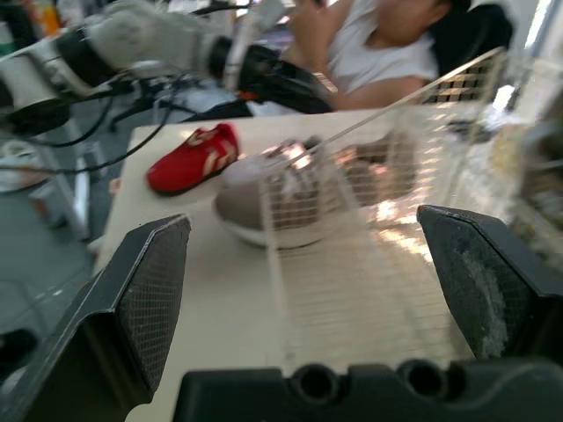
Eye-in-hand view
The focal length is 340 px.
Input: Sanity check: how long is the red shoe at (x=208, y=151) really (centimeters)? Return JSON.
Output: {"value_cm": 15.7}
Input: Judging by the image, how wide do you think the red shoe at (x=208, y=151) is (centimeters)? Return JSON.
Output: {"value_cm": 6.5}
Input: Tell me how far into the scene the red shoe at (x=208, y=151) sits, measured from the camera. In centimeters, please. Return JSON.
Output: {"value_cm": 51.9}
